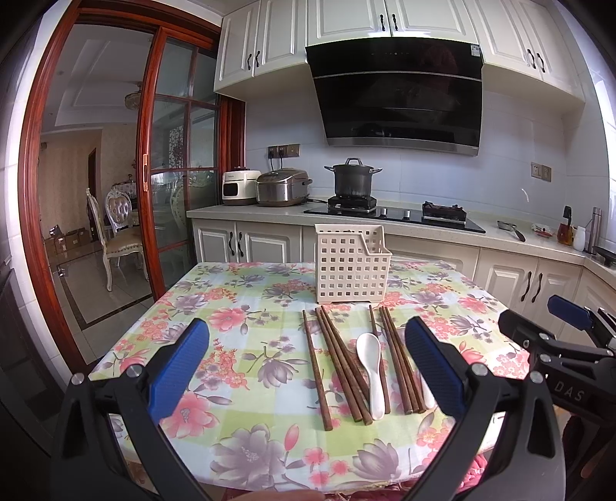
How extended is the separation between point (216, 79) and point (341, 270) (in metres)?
1.615

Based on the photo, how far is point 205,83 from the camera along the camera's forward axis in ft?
4.331

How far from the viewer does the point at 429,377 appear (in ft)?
0.264

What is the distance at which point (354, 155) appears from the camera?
1.375 m

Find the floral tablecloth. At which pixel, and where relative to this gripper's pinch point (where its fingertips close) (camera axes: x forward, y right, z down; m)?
[239, 347], offset (0.206, -0.104, 0.109)

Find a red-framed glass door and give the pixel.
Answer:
[169, 192]

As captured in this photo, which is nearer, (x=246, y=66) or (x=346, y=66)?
(x=346, y=66)

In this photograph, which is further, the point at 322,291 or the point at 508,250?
the point at 508,250

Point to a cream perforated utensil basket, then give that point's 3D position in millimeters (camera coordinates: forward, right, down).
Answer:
[350, 265], at (444, 82, 22)

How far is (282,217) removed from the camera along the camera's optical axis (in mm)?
1026

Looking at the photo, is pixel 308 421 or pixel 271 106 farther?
pixel 271 106

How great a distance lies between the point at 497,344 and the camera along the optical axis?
0.298 meters

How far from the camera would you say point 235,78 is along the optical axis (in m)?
1.168

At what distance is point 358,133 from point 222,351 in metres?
1.289

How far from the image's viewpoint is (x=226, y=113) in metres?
1.548

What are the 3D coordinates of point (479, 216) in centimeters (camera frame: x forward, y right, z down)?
(113.4, 103.3, -22.6)

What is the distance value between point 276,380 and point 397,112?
1.287 m

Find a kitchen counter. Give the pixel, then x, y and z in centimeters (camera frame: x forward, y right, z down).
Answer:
(423, 227), at (78.8, 42.3, -9.4)

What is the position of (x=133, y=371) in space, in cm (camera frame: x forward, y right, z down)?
(6.1, -6.3, 4.3)

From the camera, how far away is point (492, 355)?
0.276m

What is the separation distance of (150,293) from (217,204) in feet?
3.811
